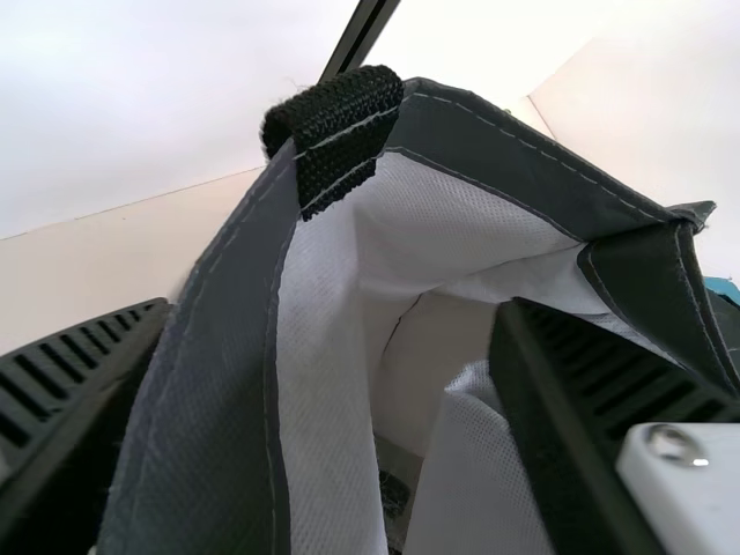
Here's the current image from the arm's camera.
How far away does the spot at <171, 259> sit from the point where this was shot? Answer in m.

Roughly 0.394 m from the viewpoint.

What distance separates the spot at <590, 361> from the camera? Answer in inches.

Roughly 3.4 in from the viewpoint.

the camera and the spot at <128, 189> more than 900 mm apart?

nope

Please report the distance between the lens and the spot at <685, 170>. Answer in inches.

Roughly 25.0 in.

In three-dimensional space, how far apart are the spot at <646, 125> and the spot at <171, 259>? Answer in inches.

It comes to 26.0 in.

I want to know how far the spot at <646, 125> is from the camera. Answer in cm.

Approximately 64.9 cm.

